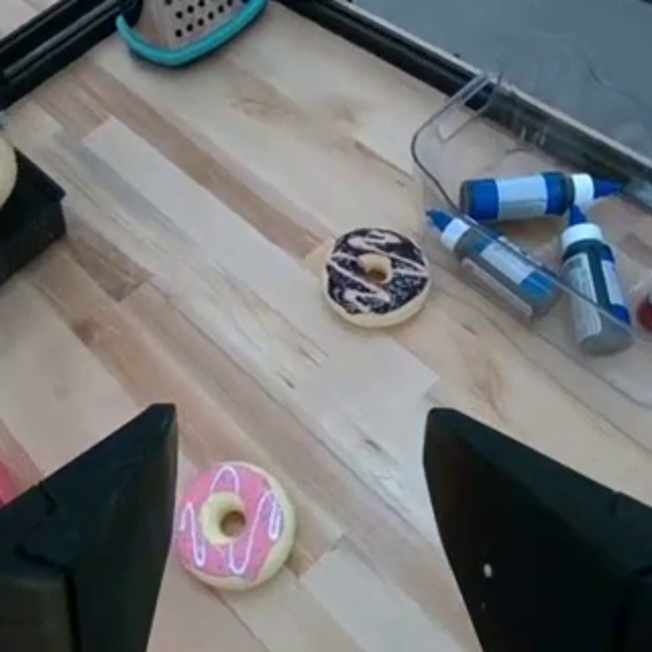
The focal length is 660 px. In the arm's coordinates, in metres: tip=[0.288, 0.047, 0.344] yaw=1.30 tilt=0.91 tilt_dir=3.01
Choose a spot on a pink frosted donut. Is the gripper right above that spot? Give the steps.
Pink frosted donut: at (233, 561)
Spot straight below the gripper: (358, 638)
Gap right in the picture: about -0.074 m
Gap up in the picture: about 0.043 m
Picture right, in the arm's axes = (cos(yaw), sin(yaw)) = (cos(1.30), sin(1.30)) = (0.267, 0.964)
Picture up, in the arm's axes = (-sin(yaw), cos(yaw)) = (-0.964, 0.267)
Move = gap right * picture right + gap up * picture up = -0.074 * (0.267, 0.964) + 0.043 * (-0.964, 0.267) = (-0.061, -0.060) m
Target = tip + move = (0.288, 0.047) + (-0.061, -0.060) = (0.227, -0.013) m
Distance to move = sqrt((-0.061)^2 + (-0.060)^2) = 0.086 m
Lined up (within 0.02 m)? 0.086 >= 0.02, so no
